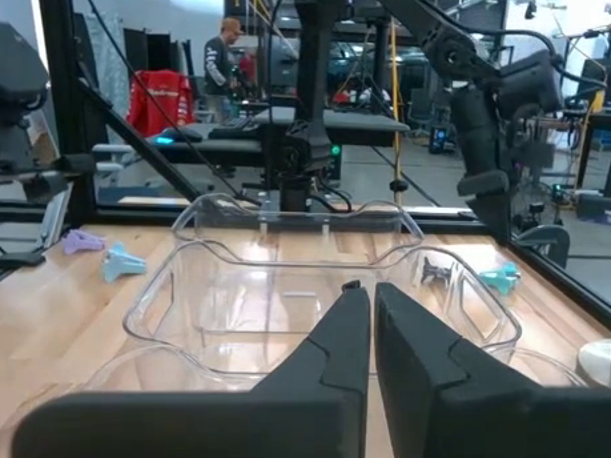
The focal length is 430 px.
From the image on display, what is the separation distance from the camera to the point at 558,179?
3456mm

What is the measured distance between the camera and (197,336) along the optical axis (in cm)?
43.7

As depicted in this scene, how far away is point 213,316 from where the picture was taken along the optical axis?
0.471 m

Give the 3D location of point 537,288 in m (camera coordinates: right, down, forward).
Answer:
(0.321, 0.082, 0.574)

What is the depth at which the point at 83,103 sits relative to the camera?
0.681 m

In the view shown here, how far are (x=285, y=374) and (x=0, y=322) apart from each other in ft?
1.693

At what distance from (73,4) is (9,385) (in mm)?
534

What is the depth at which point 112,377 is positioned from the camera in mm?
381

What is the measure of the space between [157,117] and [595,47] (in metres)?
3.699

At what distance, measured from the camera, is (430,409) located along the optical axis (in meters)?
0.063

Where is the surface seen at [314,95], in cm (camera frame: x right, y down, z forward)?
(1.6, -21.5, 69.1)

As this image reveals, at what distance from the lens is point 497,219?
53.8 centimetres

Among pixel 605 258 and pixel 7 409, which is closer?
pixel 7 409

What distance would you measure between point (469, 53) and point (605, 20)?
191.49 inches

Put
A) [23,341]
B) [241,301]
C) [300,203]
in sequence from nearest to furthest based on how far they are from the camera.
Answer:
[23,341], [241,301], [300,203]

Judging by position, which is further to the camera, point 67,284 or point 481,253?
point 481,253

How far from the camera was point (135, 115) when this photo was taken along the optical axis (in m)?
3.244

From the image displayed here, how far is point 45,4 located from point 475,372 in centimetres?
76.0

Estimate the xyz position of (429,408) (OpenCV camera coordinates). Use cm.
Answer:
(1.9, 2.7, 6.4)

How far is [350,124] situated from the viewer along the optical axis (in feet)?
3.824

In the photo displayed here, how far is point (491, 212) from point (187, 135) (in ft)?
3.085

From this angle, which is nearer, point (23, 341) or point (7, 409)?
point (7, 409)

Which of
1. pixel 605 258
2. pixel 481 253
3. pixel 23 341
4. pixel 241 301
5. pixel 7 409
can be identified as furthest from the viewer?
pixel 605 258
